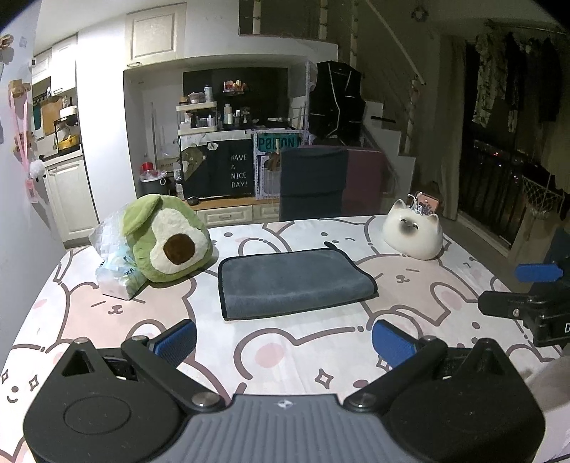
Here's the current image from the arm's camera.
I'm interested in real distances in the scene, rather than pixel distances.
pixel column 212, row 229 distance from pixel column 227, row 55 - 168 centimetres
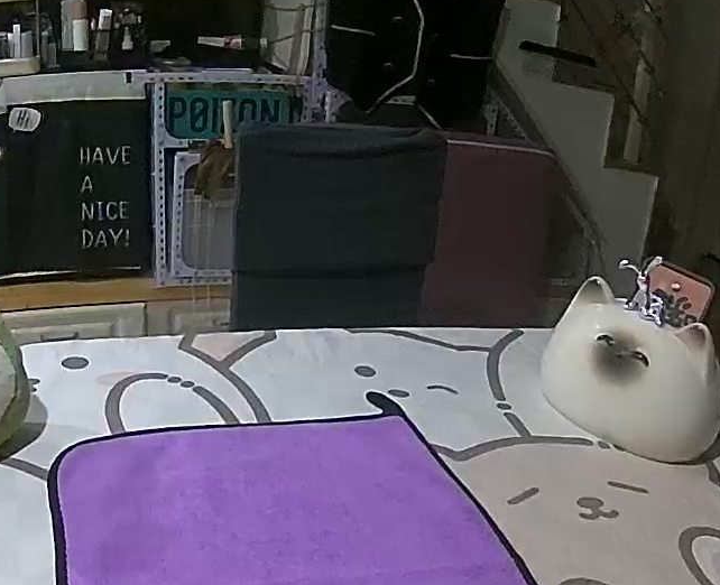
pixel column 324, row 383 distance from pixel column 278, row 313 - 77 centimetres
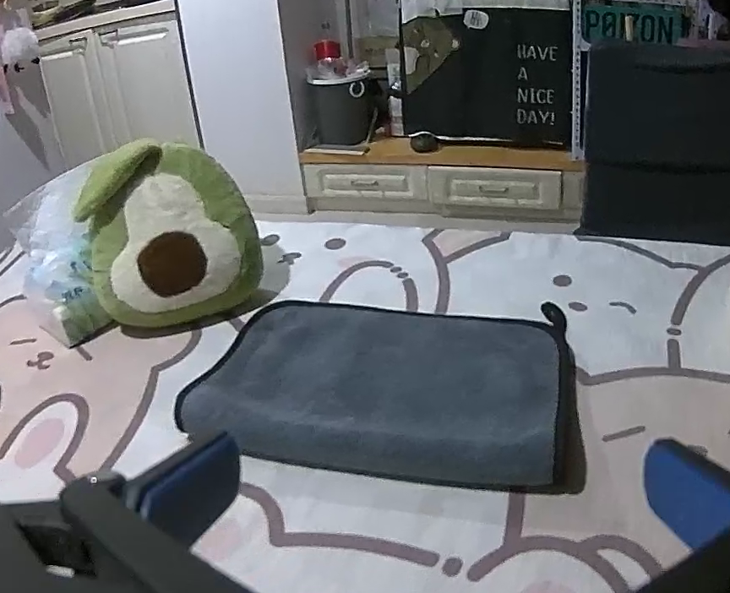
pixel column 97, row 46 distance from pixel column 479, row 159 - 170 centimetres
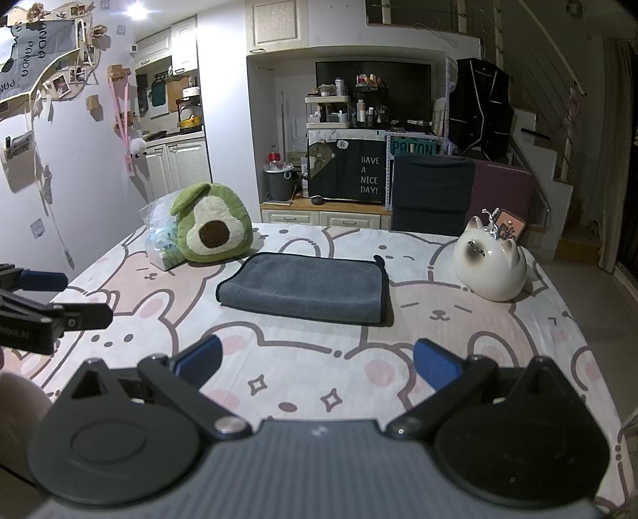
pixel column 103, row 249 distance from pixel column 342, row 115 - 184 centimetres
